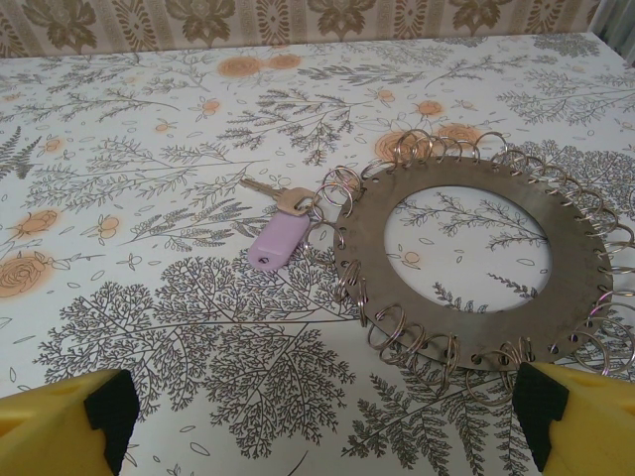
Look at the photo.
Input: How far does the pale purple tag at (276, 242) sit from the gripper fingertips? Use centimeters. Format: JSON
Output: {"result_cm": 12.6}
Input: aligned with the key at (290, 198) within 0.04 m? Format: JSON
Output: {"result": true}
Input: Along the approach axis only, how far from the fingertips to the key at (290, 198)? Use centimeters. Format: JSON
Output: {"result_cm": 15.4}
